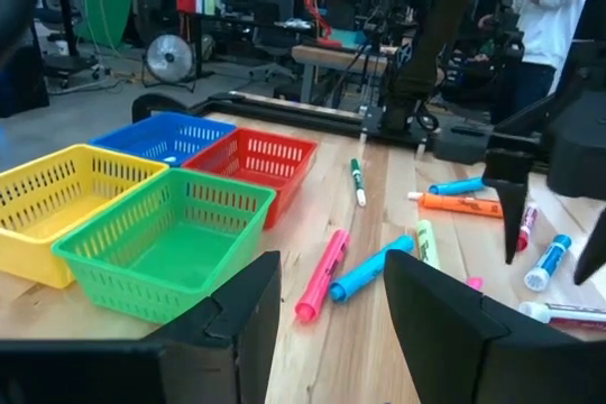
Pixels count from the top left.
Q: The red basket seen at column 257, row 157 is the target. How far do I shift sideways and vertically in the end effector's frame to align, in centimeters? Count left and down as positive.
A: +7.4, +5.3
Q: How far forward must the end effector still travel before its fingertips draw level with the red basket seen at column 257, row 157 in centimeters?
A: 39.3
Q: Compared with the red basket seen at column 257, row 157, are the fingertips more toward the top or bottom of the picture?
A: bottom
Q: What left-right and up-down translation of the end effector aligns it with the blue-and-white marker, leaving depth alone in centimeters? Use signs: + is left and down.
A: -21.9, +12.4
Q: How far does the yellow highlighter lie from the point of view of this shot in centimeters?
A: 39.2
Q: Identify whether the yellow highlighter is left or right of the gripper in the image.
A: right
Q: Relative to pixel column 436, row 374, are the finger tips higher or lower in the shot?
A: higher
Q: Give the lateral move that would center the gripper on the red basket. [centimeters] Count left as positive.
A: +7.4
